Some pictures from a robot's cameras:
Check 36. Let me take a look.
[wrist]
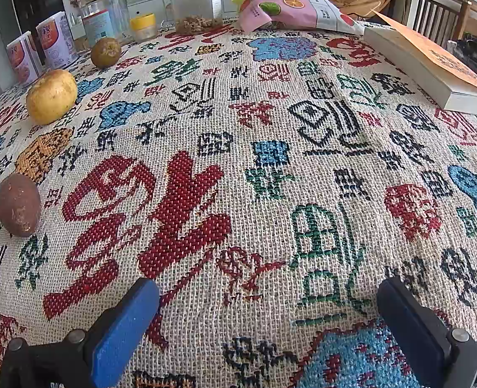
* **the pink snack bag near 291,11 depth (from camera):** 30.5 cm
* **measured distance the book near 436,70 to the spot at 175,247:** 29.6 cm
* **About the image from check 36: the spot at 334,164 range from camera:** 15.1 cm
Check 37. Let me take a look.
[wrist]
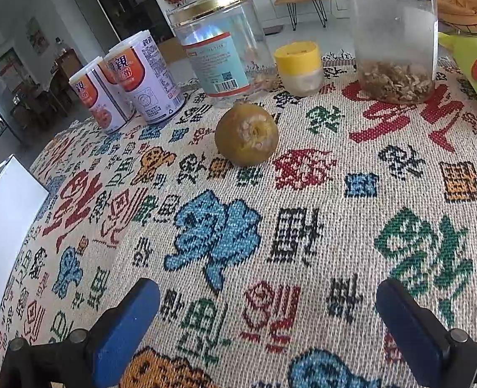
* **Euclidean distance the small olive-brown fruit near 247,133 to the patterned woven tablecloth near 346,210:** 8.6 cm
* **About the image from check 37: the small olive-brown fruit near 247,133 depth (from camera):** 17.9 cm
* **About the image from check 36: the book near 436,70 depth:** 19.2 cm
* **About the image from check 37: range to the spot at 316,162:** 18.3 cm
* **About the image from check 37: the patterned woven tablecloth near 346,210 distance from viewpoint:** 15.1 cm
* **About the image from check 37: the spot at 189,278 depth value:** 16.4 cm
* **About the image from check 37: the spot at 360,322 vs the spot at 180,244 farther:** the spot at 180,244
